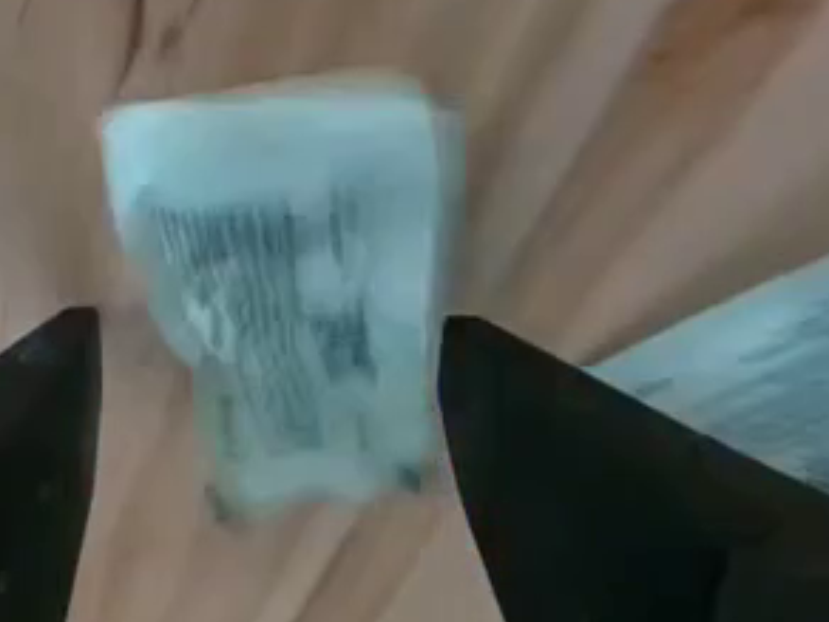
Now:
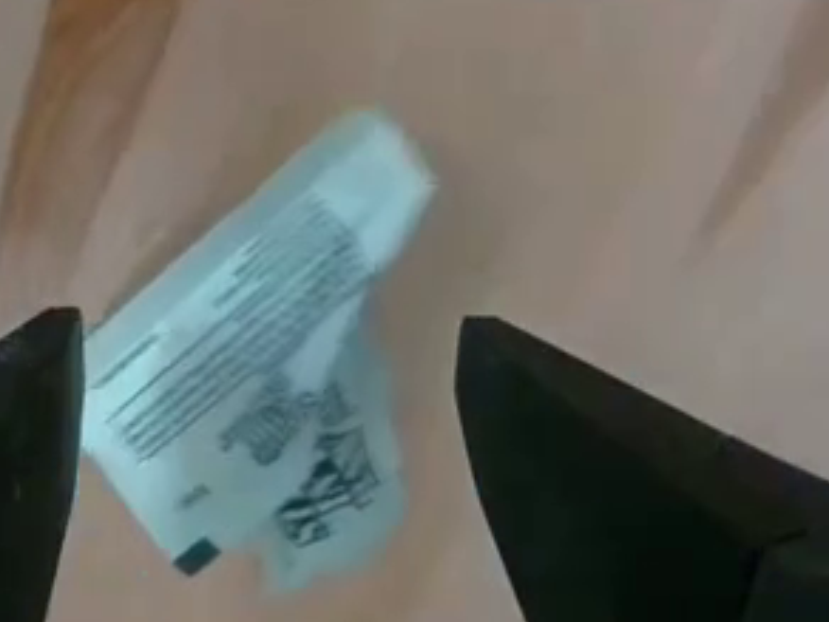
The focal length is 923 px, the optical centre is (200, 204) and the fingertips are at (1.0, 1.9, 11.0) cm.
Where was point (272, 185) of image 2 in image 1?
out of view
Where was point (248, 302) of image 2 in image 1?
[797, 366]
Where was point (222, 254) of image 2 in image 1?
[771, 308]
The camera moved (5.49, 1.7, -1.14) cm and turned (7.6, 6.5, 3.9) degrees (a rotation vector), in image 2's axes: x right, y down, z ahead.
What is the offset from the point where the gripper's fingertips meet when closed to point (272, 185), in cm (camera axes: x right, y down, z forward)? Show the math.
Match in image 1: out of view, so can't triangulate
Estimated depth ≈ 12.9 cm
Right of the camera = (x − centre x) × depth ÷ focal length = (272 − 200) × 12.9 ÷ 923 = 1.0 cm
Down from the camera = (y − centre y) × depth ÷ focal length = (185 − 204) × 12.9 ÷ 923 = -0.3 cm
Offset = (right, down, depth) − fingertips = (1.0, -0.3, 12.9) − (1.0, 1.9, 11.0) = (0.0, -2.2, 1.9) cm
Would closing now pinch that exact spot? no
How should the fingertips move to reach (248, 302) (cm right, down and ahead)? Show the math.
Match in image 1: (797, 366)
Lens distortion: small
Without the rotation = (797, 366) rotated by (-7.6, -6.5, -3.9) degrees = (685, 444)
Disparity in x = 685 − 248 = 437 px
Pixels from centre = 685 − 200 = 485 px
Depth = (focal length × move right − pixels from centre × move ahead) ÷ disparity = (923 × 5.49 − 485 × (-1.14)) ÷ 437 = (5067.27 − (-552.9)) ÷ 437 = 5620.17 ÷ 437 = 12.9 cm
Right of the camera = (x − centre x) × depth ÷ focal length = (248 − 200) × 12.9 ÷ 923 = 0.7 cm
Down from the camera = (y − centre y) × depth ÷ focal length = (302 − 204) × 12.9 ÷ 923 = 1.4 cm
Offset = (right, down, depth) − fingertips = (0.7, 1.4, 12.9) − (1.0, 1.9, 11.0) = (-0.3, -0.5, 1.9) cm
Would closing now pinch that exact spot? no
